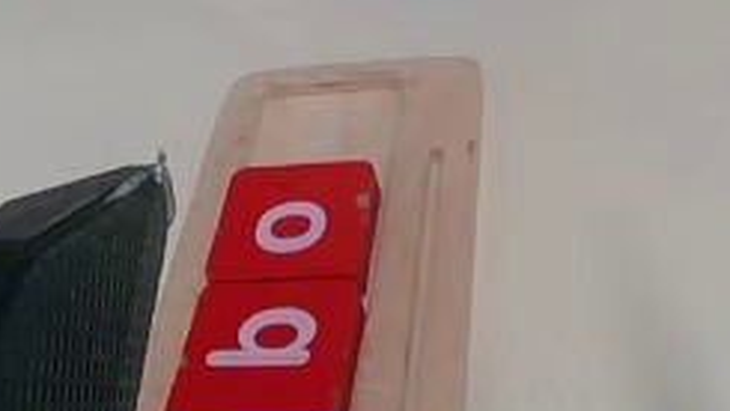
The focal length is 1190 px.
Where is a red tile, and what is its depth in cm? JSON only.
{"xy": [275, 343], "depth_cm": 22.9}
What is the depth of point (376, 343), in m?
0.233
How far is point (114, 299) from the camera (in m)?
0.092
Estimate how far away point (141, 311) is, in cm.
9.8
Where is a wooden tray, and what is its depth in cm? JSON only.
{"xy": [406, 120], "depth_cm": 28.8}
